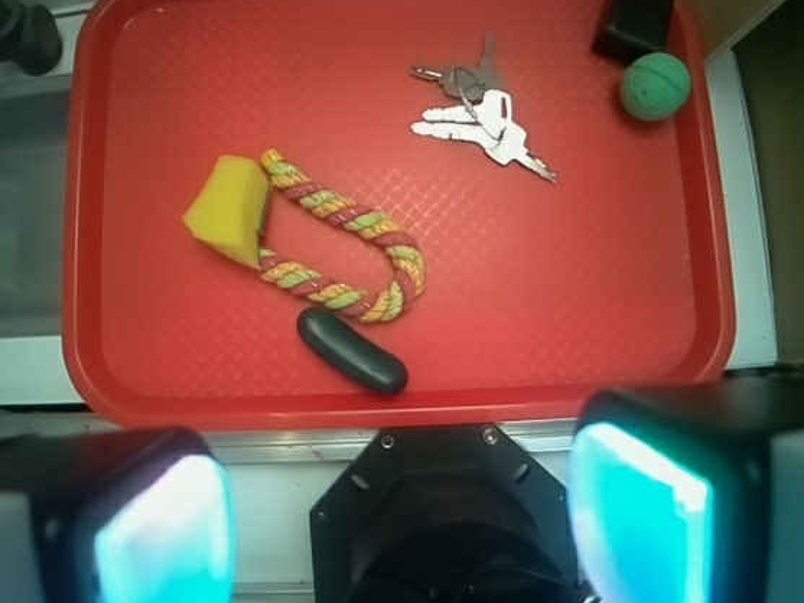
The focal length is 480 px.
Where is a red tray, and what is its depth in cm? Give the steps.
Position in the image: (586, 283)
Edge pixels: (68, 199), (717, 179)
Size in the image = √((717 − 68)² + (199 − 179)²) = 649 px
Actual size ≈ 40.2 cm
Depth = focal length × actual size ÷ size in the image = 480 × 40.2 ÷ 649 = 29.7 cm
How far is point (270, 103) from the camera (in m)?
0.30
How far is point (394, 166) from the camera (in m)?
0.30
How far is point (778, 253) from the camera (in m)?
0.29
